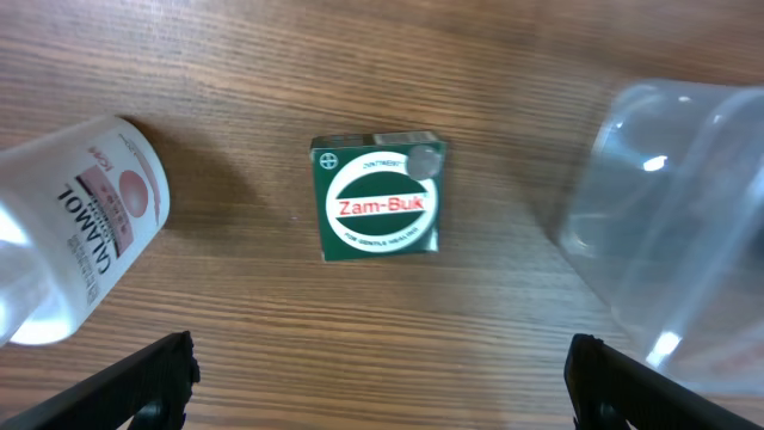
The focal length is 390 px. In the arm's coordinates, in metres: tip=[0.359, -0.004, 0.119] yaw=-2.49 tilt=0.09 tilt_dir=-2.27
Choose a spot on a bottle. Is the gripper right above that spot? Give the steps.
Bottle: pixel (84, 179)
Going straight down, the gripper lands at: (363, 192)
Error right in the image ≈ -0.104 m
Error up in the image ≈ 0.022 m
Image right, in the arm's axes = (cos(yaw), sin(yaw)) = (cos(-2.49), sin(-2.49)) = (-0.795, -0.606)
Image up, in the arm's axes = (-sin(yaw), cos(yaw)) = (0.606, -0.795)
Move = error right · image right + error up · image up = -0.104 · (-0.795, -0.606) + 0.022 · (0.606, -0.795) = (0.096, 0.046) m
Goal = tip + move = (0.359, -0.004) + (0.096, 0.046) = (0.455, 0.042) m
Length of the move = √(0.096² + 0.046²) = 0.106 m
Lined up (within 0.02 m)? 0.106 ≥ 0.02, so no
